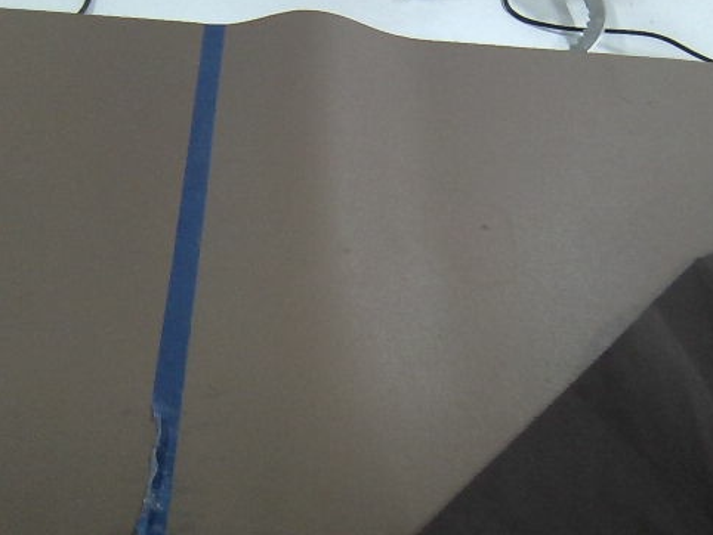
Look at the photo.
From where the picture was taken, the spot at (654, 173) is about 0.315 m away.
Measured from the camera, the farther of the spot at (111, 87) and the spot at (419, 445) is the spot at (111, 87).
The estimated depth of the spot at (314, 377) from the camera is 0.243 m.
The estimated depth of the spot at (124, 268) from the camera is 0.261 m.
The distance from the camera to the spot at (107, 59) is 0.322 m.
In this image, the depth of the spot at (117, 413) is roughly 0.230 m.
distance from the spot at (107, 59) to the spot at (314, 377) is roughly 0.184 m
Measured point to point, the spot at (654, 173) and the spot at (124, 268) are 0.235 m apart.
